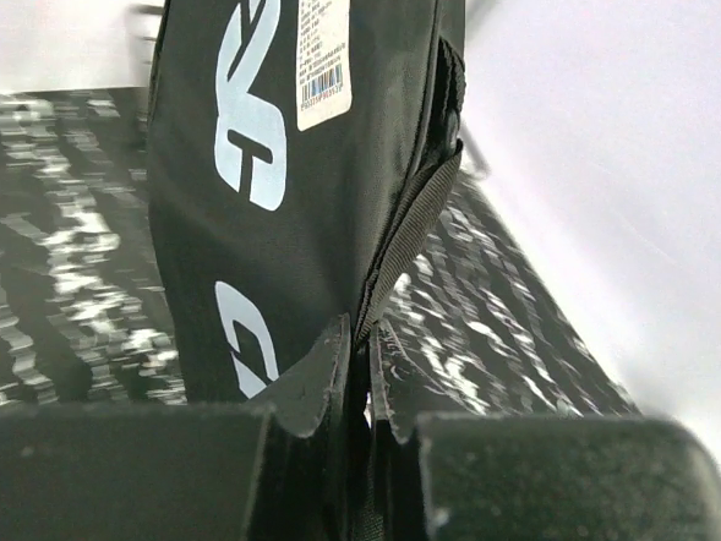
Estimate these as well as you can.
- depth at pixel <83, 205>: 49.3 cm
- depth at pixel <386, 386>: 9.0 cm
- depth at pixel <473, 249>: 73.0 cm
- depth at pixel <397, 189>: 13.5 cm
